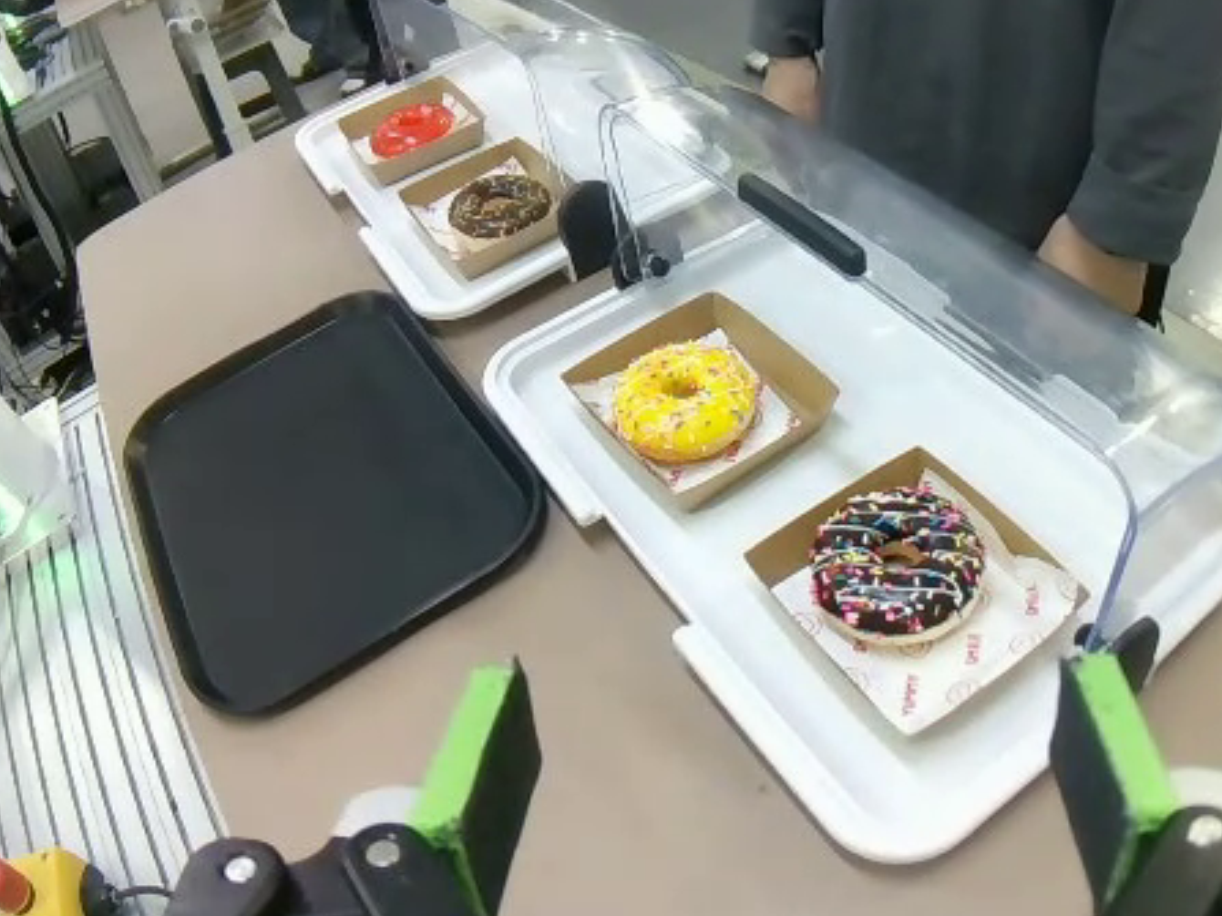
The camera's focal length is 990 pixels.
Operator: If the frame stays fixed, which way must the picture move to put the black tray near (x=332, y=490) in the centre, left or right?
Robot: right
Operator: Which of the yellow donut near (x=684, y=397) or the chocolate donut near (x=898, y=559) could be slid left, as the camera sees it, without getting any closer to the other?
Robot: the yellow donut
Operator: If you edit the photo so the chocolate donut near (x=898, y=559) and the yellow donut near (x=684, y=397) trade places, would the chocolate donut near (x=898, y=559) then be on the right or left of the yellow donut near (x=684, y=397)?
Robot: left
